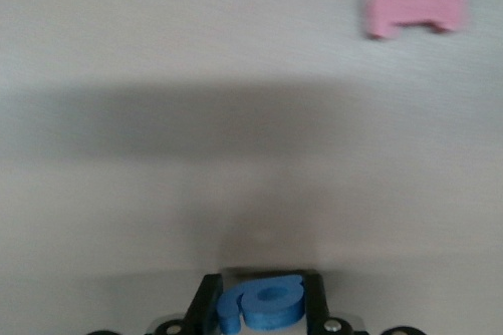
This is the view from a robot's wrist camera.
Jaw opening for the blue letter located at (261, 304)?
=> 3.1 centimeters
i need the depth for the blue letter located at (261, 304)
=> 13.3 centimeters
